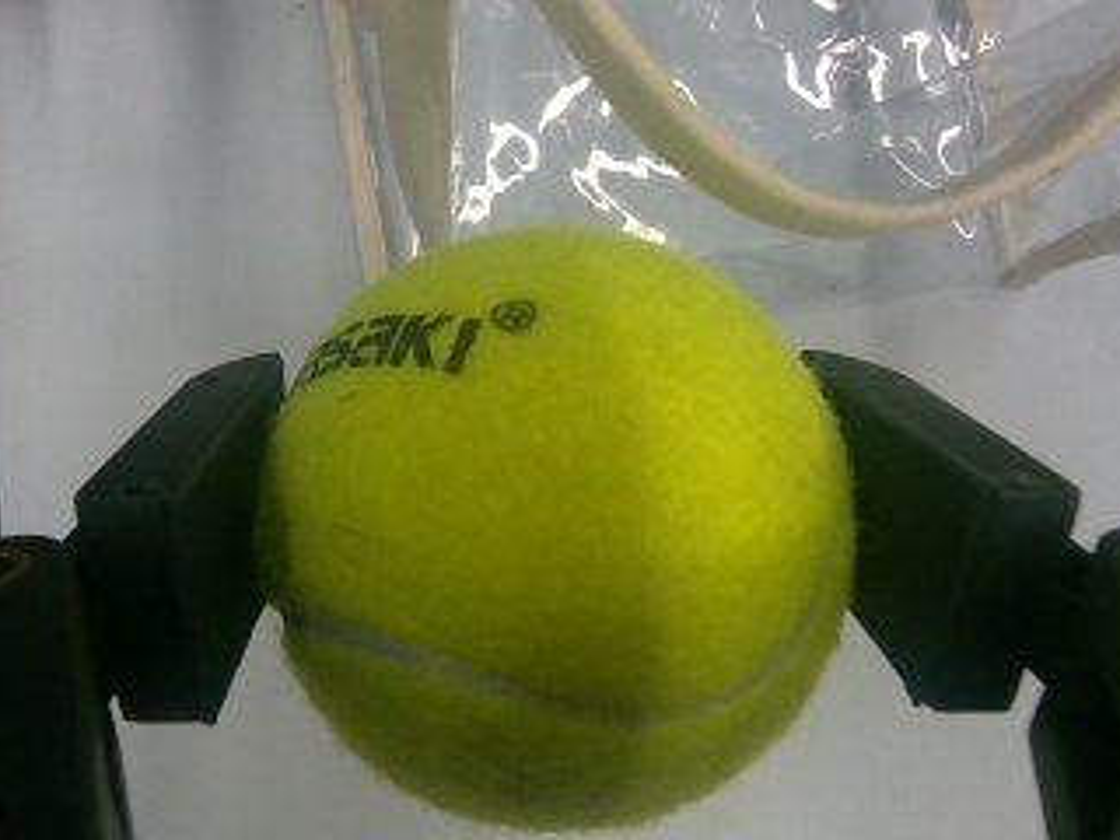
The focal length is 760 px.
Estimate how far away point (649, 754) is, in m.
0.069
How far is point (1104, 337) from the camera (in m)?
0.288
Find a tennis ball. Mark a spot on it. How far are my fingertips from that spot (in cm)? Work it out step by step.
Where the fingertips would meet: pixel (545, 463), depth ≈ 11.2 cm
Tennis ball: pixel (554, 509), depth ≈ 6.7 cm
Ahead = object depth − fingertip depth = 6.7 − 11.2 = -4.5 cm
Right of the fingertips ≈ -0.3 cm
Down from the fingertips ≈ 0.1 cm
Straight-line distance = √(ahead² + right² + down²) = √((-4.5)² + (-0.3)² + 0.1²) = 4.5 cm
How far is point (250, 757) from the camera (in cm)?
27.6
